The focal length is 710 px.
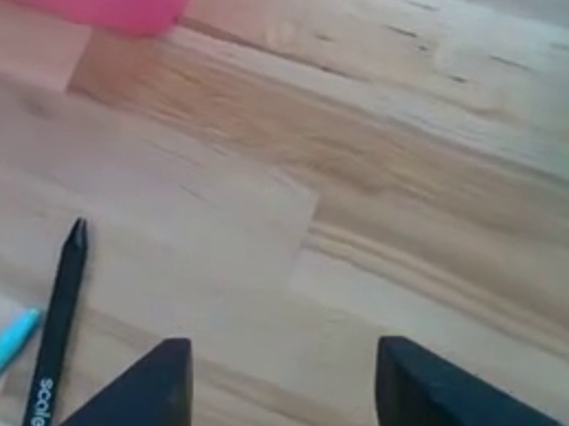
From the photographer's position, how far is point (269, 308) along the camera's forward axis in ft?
0.88

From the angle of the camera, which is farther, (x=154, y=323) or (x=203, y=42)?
(x=203, y=42)

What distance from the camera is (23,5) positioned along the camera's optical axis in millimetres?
317

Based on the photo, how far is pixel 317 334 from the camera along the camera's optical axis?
0.871ft

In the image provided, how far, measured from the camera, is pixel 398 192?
27.9 cm

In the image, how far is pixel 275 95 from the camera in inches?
11.59

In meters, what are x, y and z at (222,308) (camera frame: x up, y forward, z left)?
(-0.037, 0.271, 0.024)

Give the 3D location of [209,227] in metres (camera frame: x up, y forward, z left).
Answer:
(-0.006, 0.280, 0.030)

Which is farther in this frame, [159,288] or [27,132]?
[27,132]

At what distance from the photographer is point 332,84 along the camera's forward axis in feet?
0.96

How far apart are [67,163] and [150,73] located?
52 mm

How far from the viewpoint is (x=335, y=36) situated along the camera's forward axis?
30.0cm

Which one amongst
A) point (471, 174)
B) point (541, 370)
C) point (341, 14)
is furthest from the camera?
point (341, 14)

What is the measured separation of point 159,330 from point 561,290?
14.8 cm

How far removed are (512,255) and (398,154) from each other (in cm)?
5.7

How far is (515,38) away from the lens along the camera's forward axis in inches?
11.55

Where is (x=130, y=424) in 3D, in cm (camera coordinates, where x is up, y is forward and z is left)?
(-2.2, 7.3, 1.6)

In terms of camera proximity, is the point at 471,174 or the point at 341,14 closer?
the point at 471,174

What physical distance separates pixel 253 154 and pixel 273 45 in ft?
0.16

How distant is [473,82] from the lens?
0.29 metres

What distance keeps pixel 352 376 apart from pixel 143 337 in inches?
3.15

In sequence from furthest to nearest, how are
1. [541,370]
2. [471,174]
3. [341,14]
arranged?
[341,14] → [471,174] → [541,370]

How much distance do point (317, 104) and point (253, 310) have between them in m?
0.09
